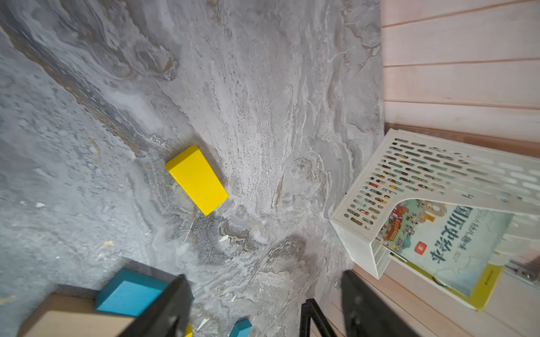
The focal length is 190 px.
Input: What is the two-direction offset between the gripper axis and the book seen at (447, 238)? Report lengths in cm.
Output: 33.5 cm right, then 16.8 cm down
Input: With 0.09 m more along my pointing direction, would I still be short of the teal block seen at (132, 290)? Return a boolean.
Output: false
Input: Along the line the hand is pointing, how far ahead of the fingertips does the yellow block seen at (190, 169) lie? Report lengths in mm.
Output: 85 mm
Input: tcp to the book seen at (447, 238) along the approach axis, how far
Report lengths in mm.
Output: 195 mm
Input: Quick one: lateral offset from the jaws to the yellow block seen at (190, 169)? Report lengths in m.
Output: 0.064 m left
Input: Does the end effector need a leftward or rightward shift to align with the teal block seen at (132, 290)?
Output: left
